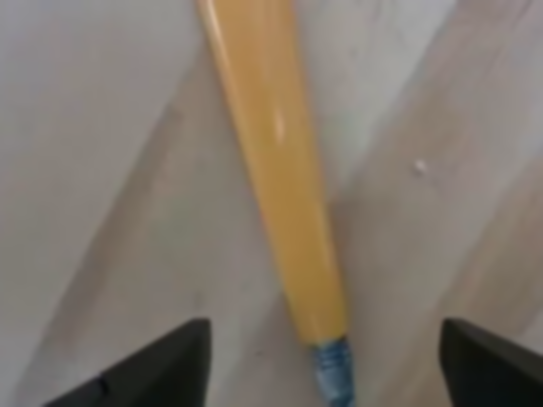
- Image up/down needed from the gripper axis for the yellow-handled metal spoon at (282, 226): Up.
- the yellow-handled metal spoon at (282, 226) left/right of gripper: Left.
